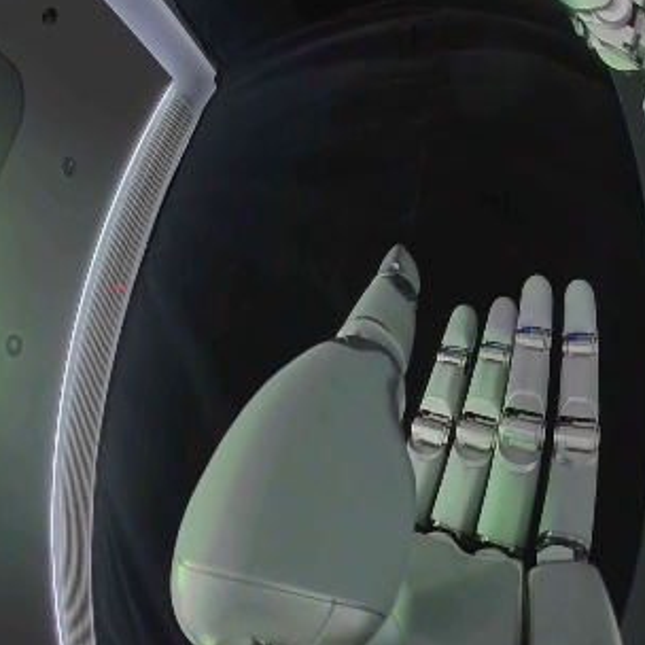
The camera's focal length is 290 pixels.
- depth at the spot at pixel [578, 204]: 36.1 centimetres.
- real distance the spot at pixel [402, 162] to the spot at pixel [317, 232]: 22.0 centimetres.
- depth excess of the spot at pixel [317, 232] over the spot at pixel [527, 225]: 23.9 centimetres.
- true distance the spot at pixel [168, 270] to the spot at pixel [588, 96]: 129.9 centimetres.
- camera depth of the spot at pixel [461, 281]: 44.1 centimetres.
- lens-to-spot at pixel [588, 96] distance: 38.9 centimetres.
